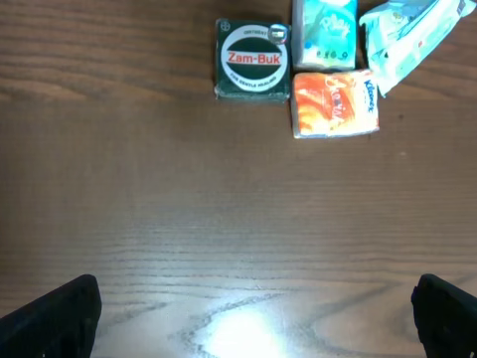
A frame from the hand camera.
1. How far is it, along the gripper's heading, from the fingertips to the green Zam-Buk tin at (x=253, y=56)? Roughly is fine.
Around 22 cm
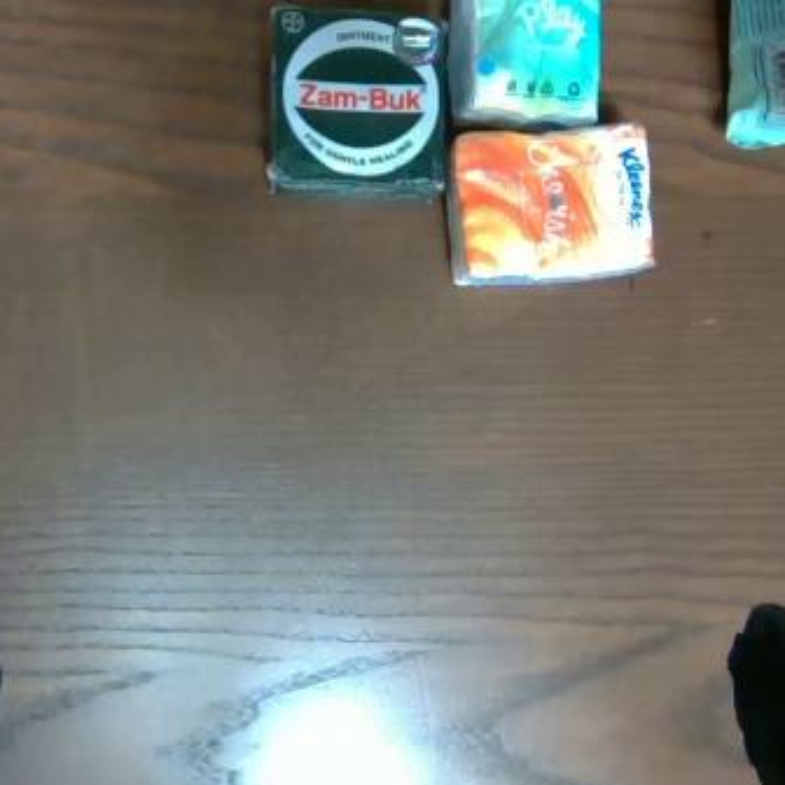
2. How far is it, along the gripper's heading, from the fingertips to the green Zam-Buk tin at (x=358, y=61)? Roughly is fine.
Around 22 cm
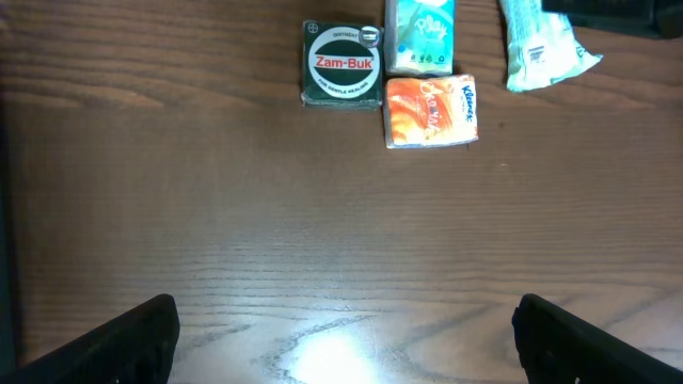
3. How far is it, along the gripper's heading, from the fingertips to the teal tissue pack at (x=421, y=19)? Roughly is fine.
Around 23 cm
